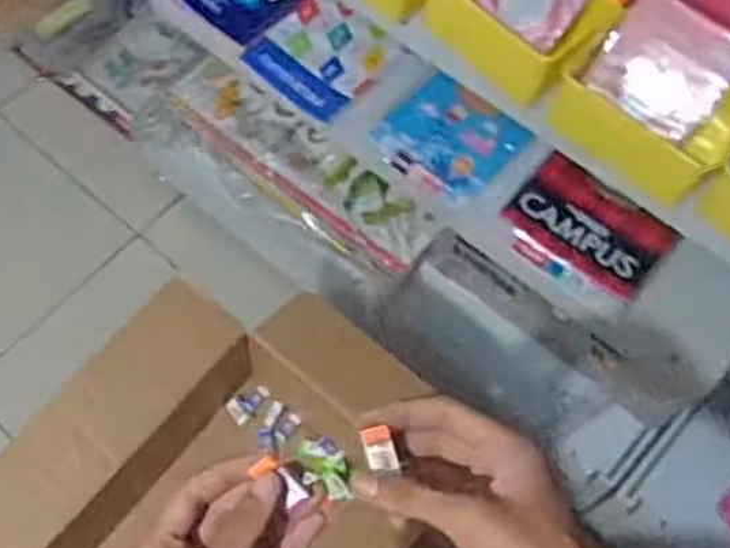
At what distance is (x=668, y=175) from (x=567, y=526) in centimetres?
49.6

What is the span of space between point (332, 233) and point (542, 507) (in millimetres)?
967

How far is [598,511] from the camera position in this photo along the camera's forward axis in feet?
4.393

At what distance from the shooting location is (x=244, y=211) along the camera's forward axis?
4.769 ft

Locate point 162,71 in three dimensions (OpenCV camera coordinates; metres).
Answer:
(-0.357, -0.352, 1.564)

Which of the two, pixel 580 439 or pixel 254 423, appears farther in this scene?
pixel 580 439

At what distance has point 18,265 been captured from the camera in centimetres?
165.5

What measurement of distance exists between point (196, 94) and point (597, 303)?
27.50 inches

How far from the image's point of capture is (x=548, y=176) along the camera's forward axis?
1.140 metres

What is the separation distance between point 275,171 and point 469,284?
0.339 m

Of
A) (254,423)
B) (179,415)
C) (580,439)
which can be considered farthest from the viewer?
(580,439)

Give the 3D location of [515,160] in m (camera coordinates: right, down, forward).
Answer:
(0.178, -0.137, 1.139)

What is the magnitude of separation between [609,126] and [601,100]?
0.085ft

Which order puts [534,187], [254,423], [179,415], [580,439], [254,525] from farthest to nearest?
[580,439], [534,187], [254,423], [179,415], [254,525]

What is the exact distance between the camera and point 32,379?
1499 millimetres

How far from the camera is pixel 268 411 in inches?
37.89

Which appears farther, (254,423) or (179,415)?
(254,423)

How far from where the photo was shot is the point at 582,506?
1.340 m

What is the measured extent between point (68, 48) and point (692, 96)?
3.541 ft

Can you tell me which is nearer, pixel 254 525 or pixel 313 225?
pixel 254 525

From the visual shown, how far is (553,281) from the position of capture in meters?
1.094

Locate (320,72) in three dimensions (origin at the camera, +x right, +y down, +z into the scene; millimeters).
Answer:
(-63, -264, 1208)

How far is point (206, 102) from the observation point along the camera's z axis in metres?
1.416
